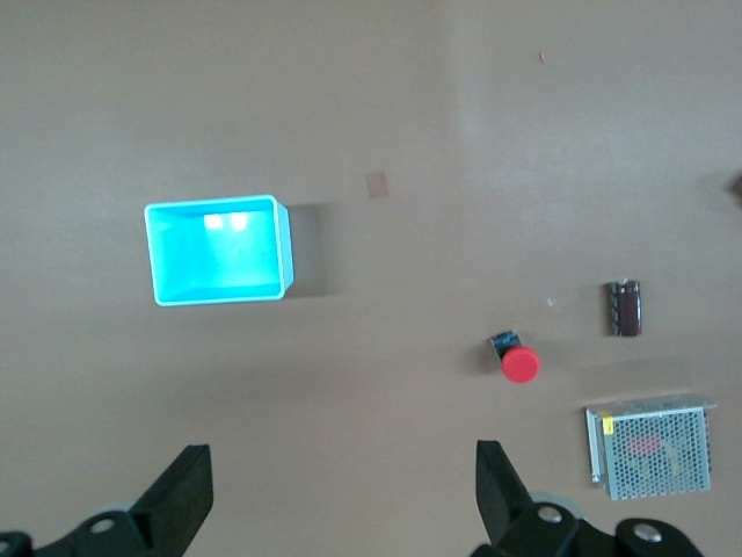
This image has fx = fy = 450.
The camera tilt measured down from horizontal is 82°.
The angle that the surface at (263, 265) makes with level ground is 1°.
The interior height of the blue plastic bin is 67 millimeters.
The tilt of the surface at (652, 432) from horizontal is 2°.
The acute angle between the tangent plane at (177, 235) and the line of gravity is 7°.
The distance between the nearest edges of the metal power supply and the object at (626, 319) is 82 millimeters.
